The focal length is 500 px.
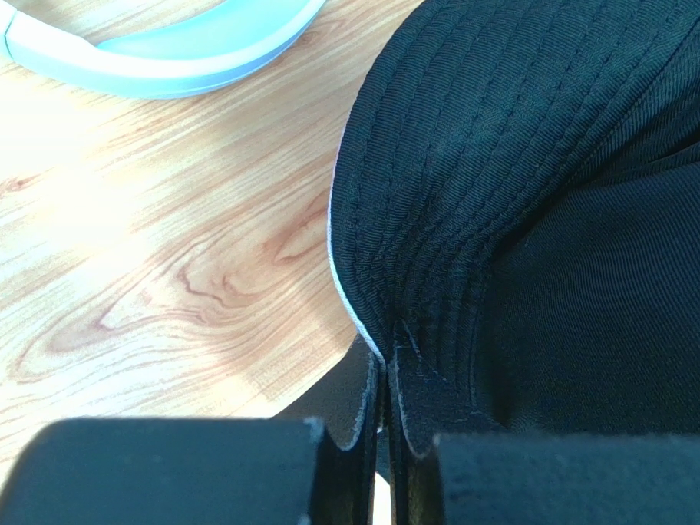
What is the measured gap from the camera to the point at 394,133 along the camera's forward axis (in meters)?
0.16

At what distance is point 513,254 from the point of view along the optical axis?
21.9 centimetres

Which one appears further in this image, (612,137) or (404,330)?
(612,137)

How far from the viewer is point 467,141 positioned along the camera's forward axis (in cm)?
17.4

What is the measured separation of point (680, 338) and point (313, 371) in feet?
0.54

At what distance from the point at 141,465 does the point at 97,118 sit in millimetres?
233

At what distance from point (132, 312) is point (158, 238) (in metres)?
0.04

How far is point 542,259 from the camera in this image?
20.9 cm

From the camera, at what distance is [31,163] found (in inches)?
8.77

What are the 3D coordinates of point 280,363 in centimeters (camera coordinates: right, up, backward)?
(-3.4, -5.0, -25.2)

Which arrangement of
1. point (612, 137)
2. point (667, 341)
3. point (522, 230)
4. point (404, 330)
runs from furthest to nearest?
point (522, 230) → point (612, 137) → point (667, 341) → point (404, 330)

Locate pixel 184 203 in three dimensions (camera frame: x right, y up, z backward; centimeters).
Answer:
(-7.7, 2.7, -23.9)

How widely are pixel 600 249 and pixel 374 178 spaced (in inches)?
4.04

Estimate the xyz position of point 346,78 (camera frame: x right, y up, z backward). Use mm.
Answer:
(-1, 96, -261)

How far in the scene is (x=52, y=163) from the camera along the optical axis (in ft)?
0.74

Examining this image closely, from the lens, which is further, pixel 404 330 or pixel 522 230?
pixel 522 230

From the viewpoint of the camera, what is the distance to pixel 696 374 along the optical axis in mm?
155

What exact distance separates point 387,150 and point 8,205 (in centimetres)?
16.9

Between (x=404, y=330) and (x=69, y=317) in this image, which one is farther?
(x=69, y=317)

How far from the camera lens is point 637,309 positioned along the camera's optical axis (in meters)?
0.17

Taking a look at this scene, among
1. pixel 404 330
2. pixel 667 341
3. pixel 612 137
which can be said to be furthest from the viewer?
pixel 612 137

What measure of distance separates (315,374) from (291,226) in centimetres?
7.7

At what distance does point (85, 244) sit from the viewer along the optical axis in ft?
0.75
